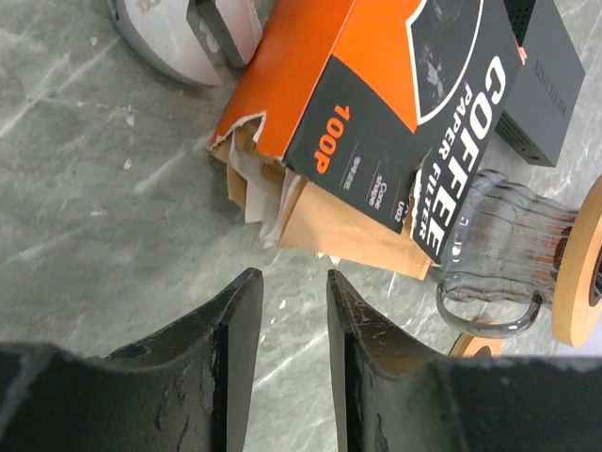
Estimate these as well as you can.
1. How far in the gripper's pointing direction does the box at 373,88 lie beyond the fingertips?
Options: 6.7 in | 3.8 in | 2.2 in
2.2 in
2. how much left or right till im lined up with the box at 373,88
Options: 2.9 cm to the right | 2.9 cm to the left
2.9 cm to the right
